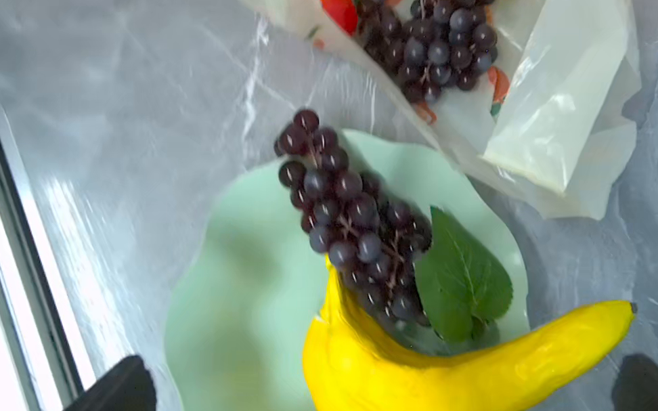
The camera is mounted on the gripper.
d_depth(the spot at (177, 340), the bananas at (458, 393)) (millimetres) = 43
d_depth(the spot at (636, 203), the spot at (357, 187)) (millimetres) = 92
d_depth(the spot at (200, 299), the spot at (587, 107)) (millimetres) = 73
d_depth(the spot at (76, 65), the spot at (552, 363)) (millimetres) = 149
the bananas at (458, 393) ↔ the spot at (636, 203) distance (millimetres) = 260
